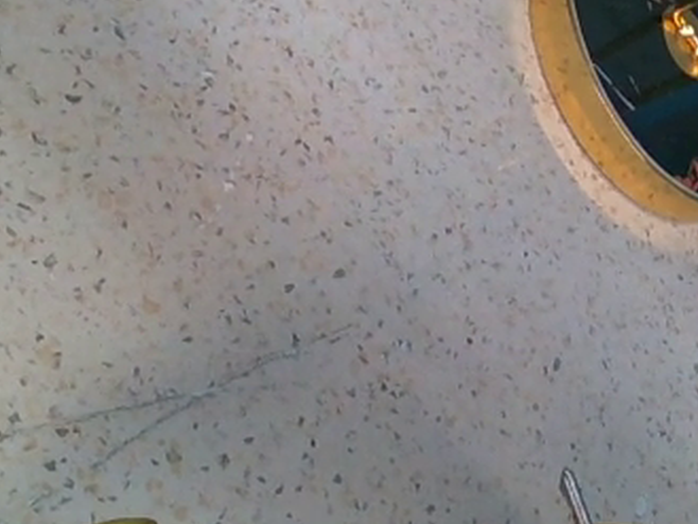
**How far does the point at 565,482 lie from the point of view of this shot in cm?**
28.7

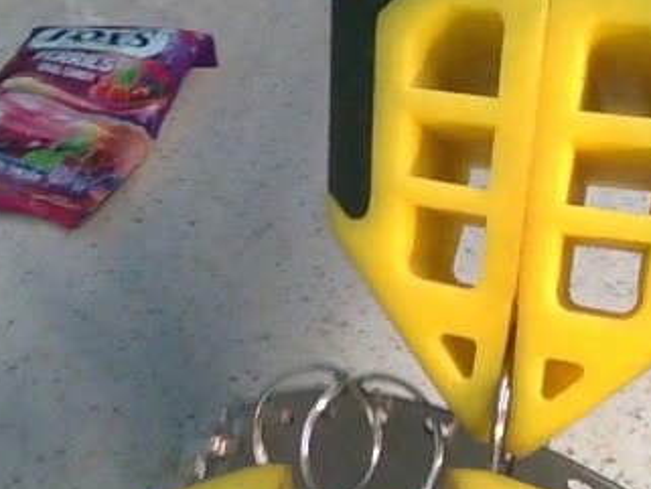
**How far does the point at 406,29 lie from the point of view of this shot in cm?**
9.1

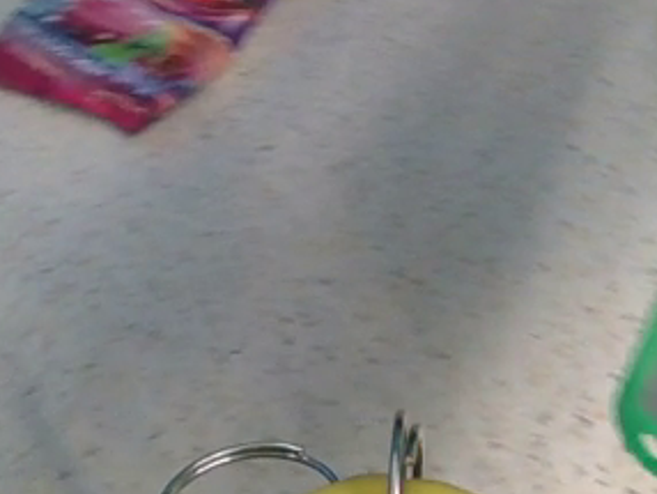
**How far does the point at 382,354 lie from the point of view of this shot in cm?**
34.4

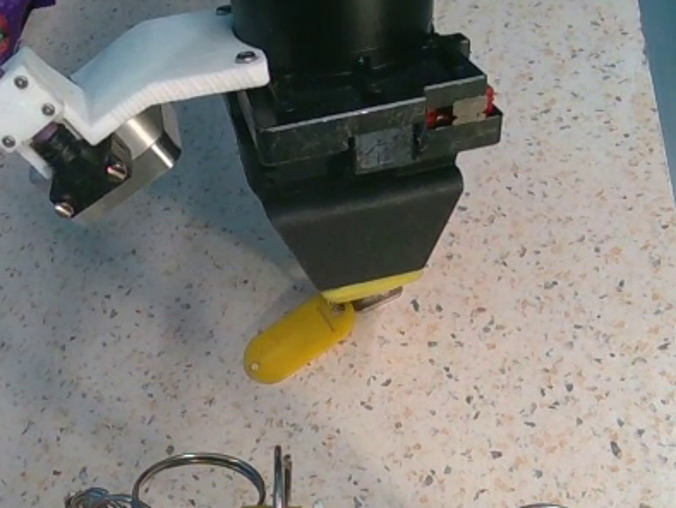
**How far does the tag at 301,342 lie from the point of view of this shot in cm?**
25.3

